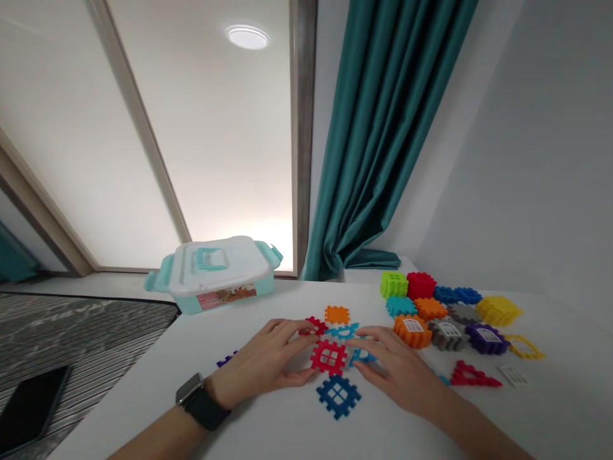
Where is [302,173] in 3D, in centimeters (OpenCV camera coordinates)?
(-1.9, -37.0, 97.7)

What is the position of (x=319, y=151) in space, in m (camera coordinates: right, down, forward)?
(0.062, -0.484, 0.919)

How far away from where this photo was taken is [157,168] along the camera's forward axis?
3.633 feet

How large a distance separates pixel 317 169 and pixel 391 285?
761mm

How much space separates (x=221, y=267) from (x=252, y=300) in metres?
0.144

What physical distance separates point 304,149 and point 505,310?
97.2 centimetres

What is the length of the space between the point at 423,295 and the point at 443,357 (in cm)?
15.1

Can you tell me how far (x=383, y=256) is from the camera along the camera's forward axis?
1173 millimetres

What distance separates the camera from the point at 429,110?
0.653 metres

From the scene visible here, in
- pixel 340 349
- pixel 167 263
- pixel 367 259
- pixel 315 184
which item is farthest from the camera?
pixel 367 259

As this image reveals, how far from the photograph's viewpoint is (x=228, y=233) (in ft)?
4.638

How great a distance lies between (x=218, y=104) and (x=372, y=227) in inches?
45.91

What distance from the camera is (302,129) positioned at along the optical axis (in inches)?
34.15

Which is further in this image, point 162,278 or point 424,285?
point 424,285

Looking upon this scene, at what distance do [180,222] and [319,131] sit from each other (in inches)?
43.74

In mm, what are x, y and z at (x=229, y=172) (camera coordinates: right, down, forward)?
(-450, -448, 1186)

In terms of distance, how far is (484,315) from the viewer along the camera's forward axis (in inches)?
16.83

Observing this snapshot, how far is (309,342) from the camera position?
30.7 centimetres

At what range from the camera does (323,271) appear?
4.035 feet

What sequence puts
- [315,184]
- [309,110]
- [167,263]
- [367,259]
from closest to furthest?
[167,263] < [309,110] < [315,184] < [367,259]

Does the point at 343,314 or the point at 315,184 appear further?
the point at 315,184

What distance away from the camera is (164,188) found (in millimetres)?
1190

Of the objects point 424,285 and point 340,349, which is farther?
point 424,285
